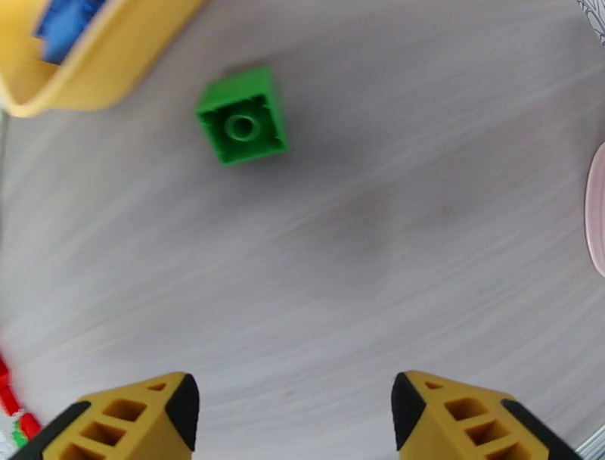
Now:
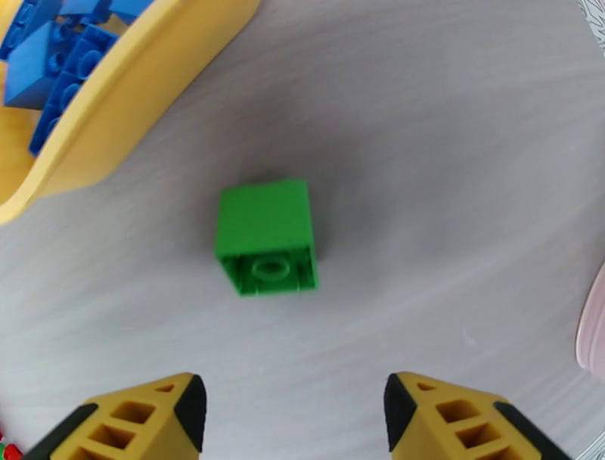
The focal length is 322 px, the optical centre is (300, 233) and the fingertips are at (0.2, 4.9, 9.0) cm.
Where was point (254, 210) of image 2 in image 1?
[230, 87]
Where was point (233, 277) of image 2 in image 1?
[214, 140]
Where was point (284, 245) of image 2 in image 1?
[247, 95]
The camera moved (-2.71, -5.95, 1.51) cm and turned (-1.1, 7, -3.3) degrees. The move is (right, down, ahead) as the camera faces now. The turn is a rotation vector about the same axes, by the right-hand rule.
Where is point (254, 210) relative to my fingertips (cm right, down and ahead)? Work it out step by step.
Match in image 1: (230, 87)
Lens distortion: too large to triangulate
Estimated depth ≈ 10.6 cm
Right of the camera = (x - centre x) × depth / focal length = (254 - 300) × 10.6 / 322 = -1.5 cm
Down from the camera = (y - centre y) × depth / focal length = (210 - 233) × 10.6 / 322 = -0.8 cm
Offset = (right, down, depth) - fingertips = (-1.5, -0.8, 10.6) - (0.2, 4.9, 9.0) = (-1.7, -5.7, 1.6) cm
Between the fingers? no
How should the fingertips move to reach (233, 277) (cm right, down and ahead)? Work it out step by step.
Match in image 1: (214, 140)
Lens distortion: small
Corrected for the turn = (214, 140) rotated by (1.1, -7, 3.3) degrees = (176, 123)
Disparity in y = 123 - 277 = -154 px
Pixels from centre = 123 - 233 = -110 px
Depth = (focal length × move down - pixels from centre × move ahead) / disparity = (322 × (-5.95) - (-110) × 1.51) / (-154) = (-1915.9 - (-166.1)) / (-154) = -1749.8 / (-154) = 11.4 cm
Right of the camera = (x - centre x) × depth / focal length = (233 - 300) × 11.4 / 322 = -2.4 cm
Down from the camera = (y - centre y) × depth / focal length = (277 - 233) × 11.4 / 322 = 1.6 cm
Offset = (right, down, depth) - fingertips = (-2.4, 1.6, 11.4) - (0.2, 4.9, 9.0) = (-2.6, -3.3, 2.4) cm
Between the fingers? no
